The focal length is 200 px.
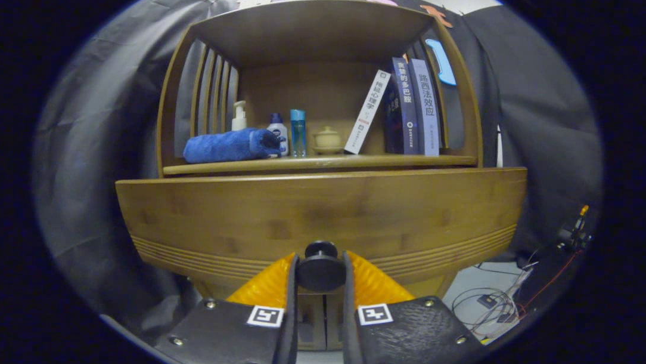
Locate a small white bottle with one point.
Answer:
(278,130)

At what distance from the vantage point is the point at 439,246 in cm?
17.2

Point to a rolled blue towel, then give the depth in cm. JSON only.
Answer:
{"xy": [229, 146], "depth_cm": 29.8}

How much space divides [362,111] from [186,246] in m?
0.434

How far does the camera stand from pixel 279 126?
20.07 inches

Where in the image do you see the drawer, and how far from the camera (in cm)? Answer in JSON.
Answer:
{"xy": [318, 216], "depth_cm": 16.3}

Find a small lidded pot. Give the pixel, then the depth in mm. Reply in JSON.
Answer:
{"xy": [328, 139], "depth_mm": 484}

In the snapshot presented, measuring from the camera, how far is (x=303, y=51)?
45.6 centimetres

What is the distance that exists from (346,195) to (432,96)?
1.122ft

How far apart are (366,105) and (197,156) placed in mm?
373

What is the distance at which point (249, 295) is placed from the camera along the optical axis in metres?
0.081

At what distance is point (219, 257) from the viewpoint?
6.59 inches

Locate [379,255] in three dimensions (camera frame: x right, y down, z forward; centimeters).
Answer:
(5.4, 8.2, 17.1)

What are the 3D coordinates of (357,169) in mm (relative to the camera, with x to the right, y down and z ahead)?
(48, -20, 264)

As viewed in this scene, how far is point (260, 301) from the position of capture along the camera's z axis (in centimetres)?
7.7

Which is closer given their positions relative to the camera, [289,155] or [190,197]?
[190,197]

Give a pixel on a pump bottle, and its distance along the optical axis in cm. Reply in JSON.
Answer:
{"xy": [239, 116], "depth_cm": 47.8}

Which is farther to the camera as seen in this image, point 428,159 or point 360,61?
point 360,61

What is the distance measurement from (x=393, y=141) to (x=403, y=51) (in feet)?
1.120

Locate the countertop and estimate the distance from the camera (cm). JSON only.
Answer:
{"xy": [318, 164], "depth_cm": 25.3}

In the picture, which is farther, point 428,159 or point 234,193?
point 428,159

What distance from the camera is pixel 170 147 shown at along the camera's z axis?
261mm

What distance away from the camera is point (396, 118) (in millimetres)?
411
